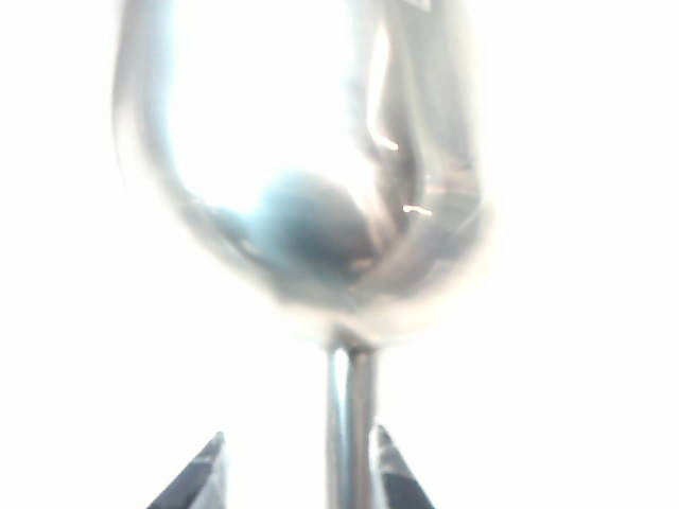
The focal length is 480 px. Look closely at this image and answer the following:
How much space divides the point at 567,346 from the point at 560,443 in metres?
0.034

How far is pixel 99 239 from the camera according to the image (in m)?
0.178

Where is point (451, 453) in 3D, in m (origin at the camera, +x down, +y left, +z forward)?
(0.068, -0.035, 0.166)

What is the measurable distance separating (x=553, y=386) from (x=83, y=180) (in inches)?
7.46

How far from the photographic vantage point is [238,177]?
191 mm

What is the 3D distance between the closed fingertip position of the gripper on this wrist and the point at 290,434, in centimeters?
7.7

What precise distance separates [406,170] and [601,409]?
0.372ft

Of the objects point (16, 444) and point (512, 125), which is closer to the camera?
point (16, 444)

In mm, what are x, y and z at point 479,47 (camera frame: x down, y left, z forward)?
(-88, -55, 205)

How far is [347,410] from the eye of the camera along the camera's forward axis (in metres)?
0.170

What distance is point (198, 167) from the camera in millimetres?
192

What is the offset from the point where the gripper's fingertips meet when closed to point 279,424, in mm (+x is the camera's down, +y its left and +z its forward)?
(21, 15, 73)

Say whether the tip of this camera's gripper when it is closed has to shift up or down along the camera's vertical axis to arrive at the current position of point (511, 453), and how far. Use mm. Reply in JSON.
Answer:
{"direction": "down", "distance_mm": 31}

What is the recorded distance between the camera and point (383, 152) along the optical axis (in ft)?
0.642

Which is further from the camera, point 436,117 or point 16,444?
point 436,117

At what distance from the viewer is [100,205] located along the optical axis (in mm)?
182

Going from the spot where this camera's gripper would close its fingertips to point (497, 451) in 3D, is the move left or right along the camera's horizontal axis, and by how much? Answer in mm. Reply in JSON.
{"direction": "right", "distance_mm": 61}

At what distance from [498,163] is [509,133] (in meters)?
0.015

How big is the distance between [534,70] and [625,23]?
46mm

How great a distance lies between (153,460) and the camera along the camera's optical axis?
0.161 m

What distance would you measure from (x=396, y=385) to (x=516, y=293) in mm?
57

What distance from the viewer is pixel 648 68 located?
202 mm

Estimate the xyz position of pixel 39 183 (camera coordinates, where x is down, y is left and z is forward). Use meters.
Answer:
(-0.027, 0.115, 0.181)

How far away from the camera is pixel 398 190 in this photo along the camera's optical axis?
0.192m
